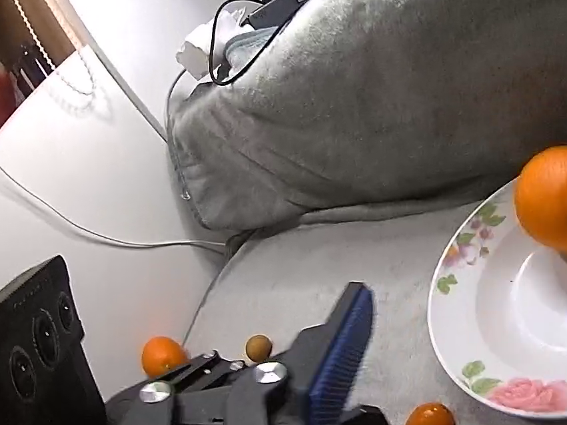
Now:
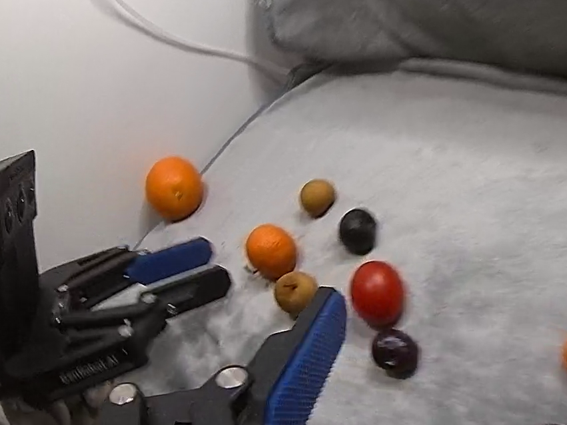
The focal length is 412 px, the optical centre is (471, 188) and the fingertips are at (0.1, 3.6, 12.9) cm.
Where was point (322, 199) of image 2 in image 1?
[261, 350]
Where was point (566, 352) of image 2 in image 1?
out of view
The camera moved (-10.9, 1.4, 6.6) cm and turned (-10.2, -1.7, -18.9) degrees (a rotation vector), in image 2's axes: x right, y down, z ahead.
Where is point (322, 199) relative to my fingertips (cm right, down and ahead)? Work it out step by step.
In image 1: (261, 350)
Lens distortion: too large to triangulate
Depth by eye ≈ 28.1 cm
Right of the camera ≈ -10.7 cm
Down from the camera ≈ 0.8 cm
Offset = (right, down, depth) - fingertips = (-10.7, 0.8, 28.1) - (0.1, 3.6, 12.9) = (-10.8, -2.8, 15.2) cm
If I closed now, would that point be between the fingertips? no
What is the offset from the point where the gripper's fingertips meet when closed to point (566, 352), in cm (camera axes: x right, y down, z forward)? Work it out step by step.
In image 1: out of view, so can't triangulate
Depth by eye ≈ 16.2 cm
Right of the camera ≈ 4.0 cm
Down from the camera ≈ 7.0 cm
Offset = (right, down, depth) - fingertips = (4.0, 7.0, 16.2) - (0.1, 3.6, 12.9) = (3.9, 3.4, 3.3) cm
If I closed now, would that point be between the fingertips? no
